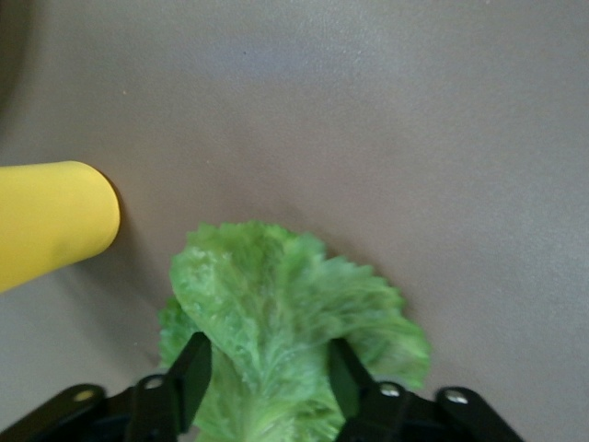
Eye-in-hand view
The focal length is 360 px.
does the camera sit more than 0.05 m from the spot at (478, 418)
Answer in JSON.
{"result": true}
